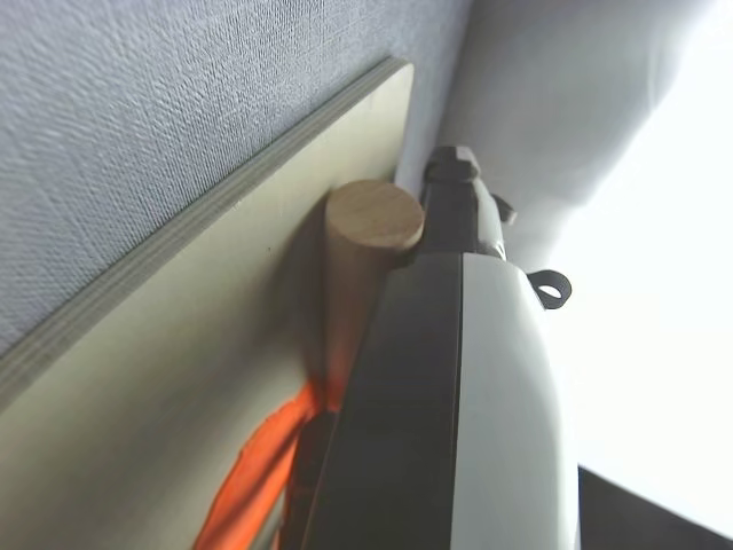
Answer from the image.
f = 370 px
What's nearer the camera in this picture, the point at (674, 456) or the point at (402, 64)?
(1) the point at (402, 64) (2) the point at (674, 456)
1

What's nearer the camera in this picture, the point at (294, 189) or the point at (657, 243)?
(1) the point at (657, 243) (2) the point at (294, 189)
2

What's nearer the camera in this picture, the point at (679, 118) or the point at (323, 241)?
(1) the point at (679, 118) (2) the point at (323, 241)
2

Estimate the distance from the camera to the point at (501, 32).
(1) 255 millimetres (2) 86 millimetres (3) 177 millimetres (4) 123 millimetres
3

